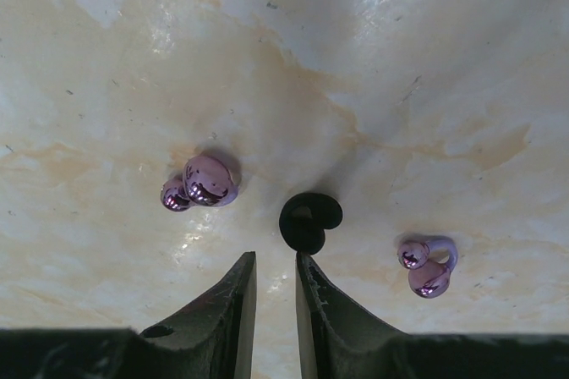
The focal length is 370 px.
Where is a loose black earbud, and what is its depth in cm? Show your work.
Location: (309, 222)
Edges: (289, 245), (326, 195)
Span in the image = √((326 − 289)² + (245 − 195)²) = 62 px
Physical span ≈ 2.6 cm
Distance = focal length × physical span ÷ span in the image = 370 × 2.6 ÷ 62 = 15.5 cm
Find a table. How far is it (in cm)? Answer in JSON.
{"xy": [476, 101], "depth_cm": 11.6}
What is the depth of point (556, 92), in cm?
11.3
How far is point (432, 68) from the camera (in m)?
0.11
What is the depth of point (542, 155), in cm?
13.0
